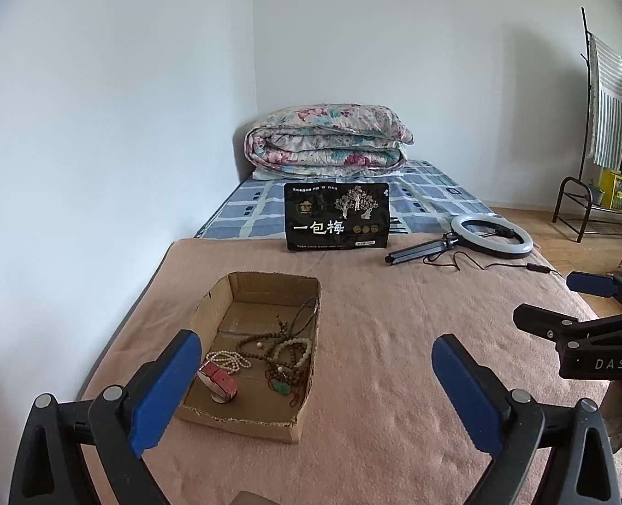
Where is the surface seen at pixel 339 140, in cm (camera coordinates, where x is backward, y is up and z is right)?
(-117.6, 49.0, 12.2)

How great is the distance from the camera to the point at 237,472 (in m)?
0.238

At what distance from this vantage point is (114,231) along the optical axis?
1.472 feet

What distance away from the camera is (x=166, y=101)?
592 mm

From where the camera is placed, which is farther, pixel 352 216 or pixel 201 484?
pixel 352 216

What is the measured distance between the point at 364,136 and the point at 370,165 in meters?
0.138

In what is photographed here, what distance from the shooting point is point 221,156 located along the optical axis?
101.6 cm

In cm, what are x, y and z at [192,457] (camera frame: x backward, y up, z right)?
(-24.7, -24.1, -14.0)

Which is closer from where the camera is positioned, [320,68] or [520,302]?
[520,302]

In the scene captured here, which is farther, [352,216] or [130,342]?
[352,216]

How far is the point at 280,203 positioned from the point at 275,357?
688 millimetres

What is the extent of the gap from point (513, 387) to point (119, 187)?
75.8 centimetres

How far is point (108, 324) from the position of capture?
1.356 feet

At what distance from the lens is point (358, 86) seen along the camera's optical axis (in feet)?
4.768

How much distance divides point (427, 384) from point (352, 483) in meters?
0.169

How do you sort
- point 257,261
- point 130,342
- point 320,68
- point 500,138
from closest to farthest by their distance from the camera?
point 130,342 → point 257,261 → point 320,68 → point 500,138

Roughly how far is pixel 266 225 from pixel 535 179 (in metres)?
2.068

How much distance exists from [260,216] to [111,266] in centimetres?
51.2

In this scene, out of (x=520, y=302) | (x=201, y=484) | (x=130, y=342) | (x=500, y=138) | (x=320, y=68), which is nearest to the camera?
(x=201, y=484)

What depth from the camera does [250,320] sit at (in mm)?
455

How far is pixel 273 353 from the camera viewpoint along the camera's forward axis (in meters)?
0.395

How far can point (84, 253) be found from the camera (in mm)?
367

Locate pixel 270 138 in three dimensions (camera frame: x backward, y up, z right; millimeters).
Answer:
(-1161, 496, -175)
